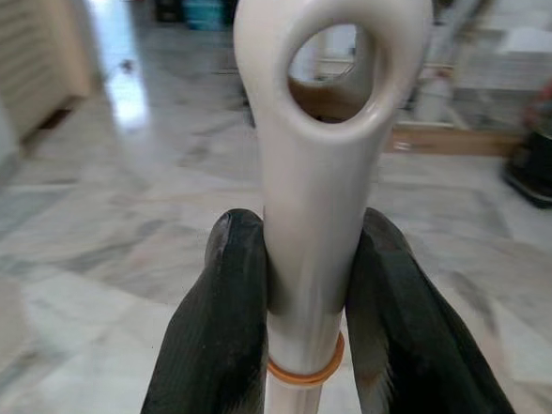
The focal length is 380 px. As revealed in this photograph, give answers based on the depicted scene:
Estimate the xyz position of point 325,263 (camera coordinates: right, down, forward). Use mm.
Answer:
(10, 12, 79)

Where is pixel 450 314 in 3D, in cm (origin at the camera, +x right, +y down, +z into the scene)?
(3.1, 1.9, 6.7)

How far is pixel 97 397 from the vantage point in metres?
0.780

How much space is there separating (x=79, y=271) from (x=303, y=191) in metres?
1.099

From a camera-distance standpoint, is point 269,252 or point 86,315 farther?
point 86,315

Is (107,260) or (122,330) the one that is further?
(107,260)

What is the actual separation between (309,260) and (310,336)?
28 millimetres

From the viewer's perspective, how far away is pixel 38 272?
1.007 metres

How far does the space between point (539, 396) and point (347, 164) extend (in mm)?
1013

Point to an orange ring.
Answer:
(305, 377)

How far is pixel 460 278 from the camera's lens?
3.427 ft

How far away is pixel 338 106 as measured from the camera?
0.210 ft

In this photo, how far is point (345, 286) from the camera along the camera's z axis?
88 mm

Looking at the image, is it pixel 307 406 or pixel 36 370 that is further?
pixel 36 370

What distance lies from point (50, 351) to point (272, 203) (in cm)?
97.2

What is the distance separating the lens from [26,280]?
0.985 m

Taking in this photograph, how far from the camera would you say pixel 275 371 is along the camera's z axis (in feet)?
0.346

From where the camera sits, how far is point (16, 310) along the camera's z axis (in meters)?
0.916
